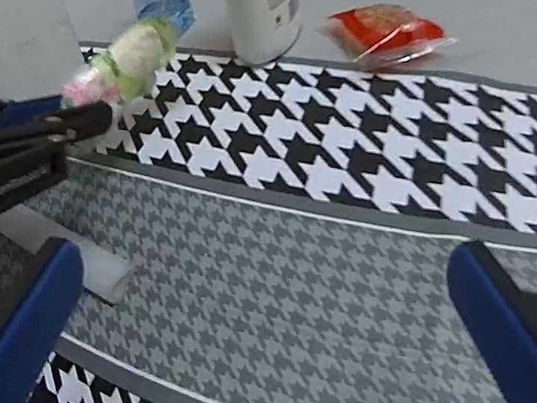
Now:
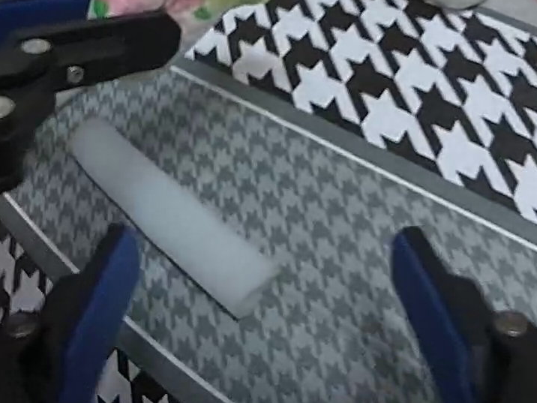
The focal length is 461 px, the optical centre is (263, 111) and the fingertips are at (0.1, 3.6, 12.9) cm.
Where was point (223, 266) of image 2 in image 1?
[96, 270]
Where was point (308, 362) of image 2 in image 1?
[163, 324]
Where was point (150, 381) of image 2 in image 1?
[61, 359]
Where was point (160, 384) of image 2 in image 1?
[68, 359]
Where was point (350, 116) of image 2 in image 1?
[179, 160]
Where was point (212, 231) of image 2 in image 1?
[90, 253]
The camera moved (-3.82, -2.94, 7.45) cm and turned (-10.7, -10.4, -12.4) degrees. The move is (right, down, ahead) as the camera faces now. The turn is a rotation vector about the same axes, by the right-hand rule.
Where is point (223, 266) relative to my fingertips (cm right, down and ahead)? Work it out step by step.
In image 1: (96, 270)
Lens distortion: significant, but it mostly cancels in the depth
Without the rotation = (96, 270) rotated by (10.7, 10.4, 12.4) degrees = (171, 146)
Parallax in y = 146 − 266 = -120 px
Pixels from centre = 146 − 111 = 35 px
Depth = (focal length × move down − pixels from centre × move ahead) ÷ parallax = (461 × (-2.94) − 35 × 7.45) ÷ (-120) = (-1355.34 − 260.75) ÷ (-120) = -1616.09 ÷ (-120) = 13.5 cm
Right of the camera ≈ -1.2 cm
Down from the camera ≈ 4.7 cm
From the fingertips = (right, down, depth) − fingertips = (-1.2, 4.7, 13.5) − (0.1, 3.6, 12.9) = (-1.3, 1.1, 0.6) cm
Between the fingers? maybe
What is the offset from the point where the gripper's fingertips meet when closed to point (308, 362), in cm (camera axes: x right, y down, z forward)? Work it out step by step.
In image 1: (163, 324)
Lens distortion: significant, but it mostly cancels in the depth
Without the rotation = (163, 324) rotated by (10.7, 10.4, 12.4) degrees = (221, 208)
Parallax in y = 208 − 362 = -154 px
Pixels from centre = 208 − 111 = 97 px
Depth = (focal length × move down − pixels from centre × move ahead) ÷ parallax = (461 × (-2.94) − 97 × 7.45) ÷ (-154) = (-1355.34 − 722.65) ÷ (-154) = -2077.99 ÷ (-154) = 13.5 cm
Right of the camera ≈ 1.5 cm
Down from the camera ≈ 8.3 cm
From the fingertips = (right, down, depth) − fingertips = (1.5, 8.3, 13.5) − (0.1, 3.6, 12.9) = (1.4, 4.7, 0.6) cm
Between the fingers? no
